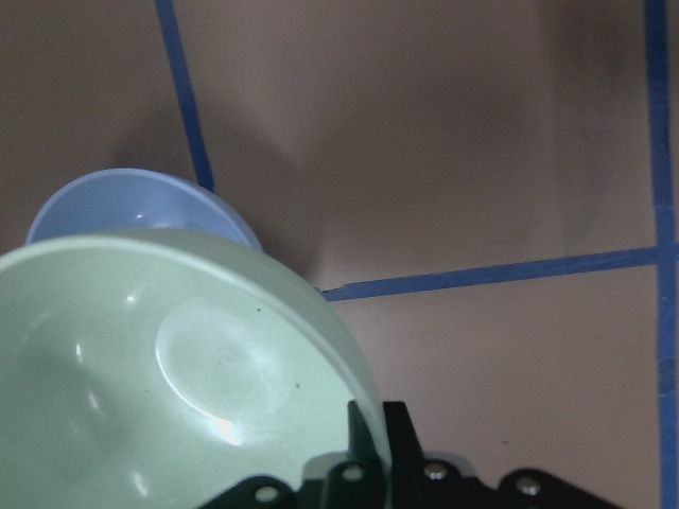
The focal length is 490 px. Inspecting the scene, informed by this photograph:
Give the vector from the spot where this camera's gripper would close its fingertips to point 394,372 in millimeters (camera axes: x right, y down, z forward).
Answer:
(20, 15, 144)

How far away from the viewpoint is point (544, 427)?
0.30 metres

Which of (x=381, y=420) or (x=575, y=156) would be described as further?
(x=575, y=156)

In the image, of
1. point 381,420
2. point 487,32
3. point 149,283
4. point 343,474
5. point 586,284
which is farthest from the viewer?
point 586,284

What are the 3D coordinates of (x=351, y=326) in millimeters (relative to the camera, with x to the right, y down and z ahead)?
(6, 43, 299)

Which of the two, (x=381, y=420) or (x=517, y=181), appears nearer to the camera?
(x=381, y=420)

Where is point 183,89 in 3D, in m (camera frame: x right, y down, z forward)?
(-0.089, -0.093, 0.278)

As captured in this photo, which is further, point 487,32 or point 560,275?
point 560,275

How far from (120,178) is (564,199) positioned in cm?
23.2

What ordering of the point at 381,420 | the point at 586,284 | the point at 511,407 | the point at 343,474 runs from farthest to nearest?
the point at 511,407, the point at 586,284, the point at 381,420, the point at 343,474

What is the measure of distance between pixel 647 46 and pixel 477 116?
86 millimetres

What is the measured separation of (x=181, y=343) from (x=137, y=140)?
152 mm

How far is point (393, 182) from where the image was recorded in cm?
27.4

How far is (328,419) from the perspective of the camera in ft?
0.59

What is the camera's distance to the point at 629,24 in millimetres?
239

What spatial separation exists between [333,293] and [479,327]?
3.44 inches

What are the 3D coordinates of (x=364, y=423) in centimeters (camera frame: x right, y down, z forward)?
(0.6, 4.8, 14.1)

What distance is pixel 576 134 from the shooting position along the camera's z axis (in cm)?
25.5

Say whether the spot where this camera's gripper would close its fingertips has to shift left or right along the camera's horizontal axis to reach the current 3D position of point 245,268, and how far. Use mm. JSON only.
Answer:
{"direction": "left", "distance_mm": 38}

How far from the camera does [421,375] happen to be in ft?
0.99

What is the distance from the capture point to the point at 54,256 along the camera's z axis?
0.14m

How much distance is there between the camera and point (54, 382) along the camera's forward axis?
0.17m

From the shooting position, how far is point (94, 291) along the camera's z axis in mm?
161

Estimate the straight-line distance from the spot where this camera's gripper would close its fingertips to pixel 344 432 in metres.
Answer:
0.02

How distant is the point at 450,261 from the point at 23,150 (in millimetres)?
266

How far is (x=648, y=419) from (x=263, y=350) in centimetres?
23.9

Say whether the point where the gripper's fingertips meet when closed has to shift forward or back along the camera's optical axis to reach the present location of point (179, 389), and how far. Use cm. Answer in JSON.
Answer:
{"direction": "forward", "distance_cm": 3.6}
